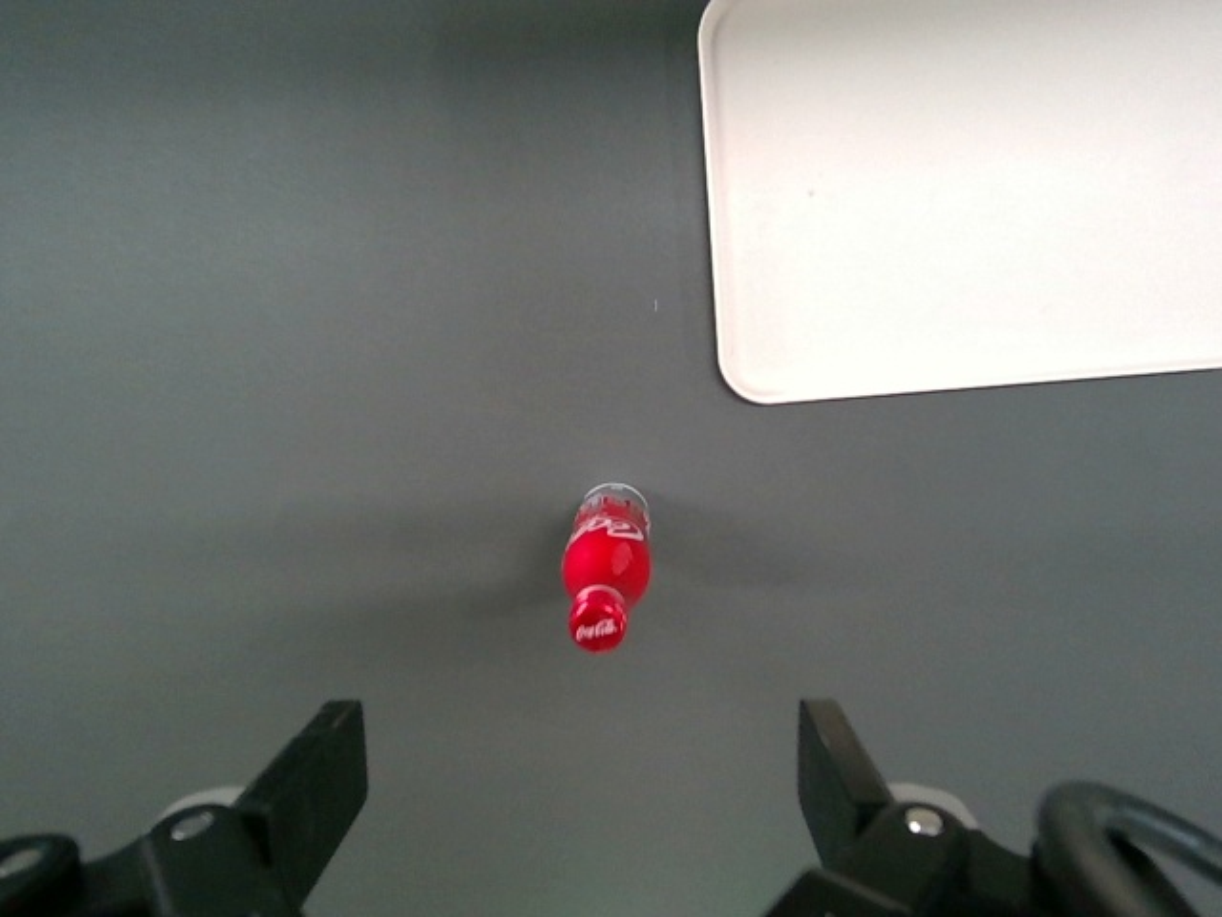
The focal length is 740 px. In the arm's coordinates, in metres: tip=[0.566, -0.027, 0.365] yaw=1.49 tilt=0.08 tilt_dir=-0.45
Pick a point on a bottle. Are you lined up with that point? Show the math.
Bottle: pixel (608, 570)
Going straight down, the gripper lands at: (622, 429)
Gap right in the image ≈ -0.006 m
Gap up in the image ≈ -0.054 m
Image right, in the arm's axes = (cos(yaw), sin(yaw)) = (cos(1.49), sin(1.49)) = (0.081, 0.997)
Image up, in the arm's axes = (-sin(yaw), cos(yaw)) = (-0.997, 0.081)
Move = gap right * image right + gap up * image up = -0.006 * (0.081, 0.997) + (-0.054) * (-0.997, 0.081) = (0.053, -0.010) m
Target = tip + move = (0.566, -0.027) + (0.053, -0.010) = (0.619, -0.037) m
Length of the move = sqrt(0.053^2 + (-0.010)^2) = 0.054 m
Lined up (within 0.02 m)? 0.054 >= 0.02, so no
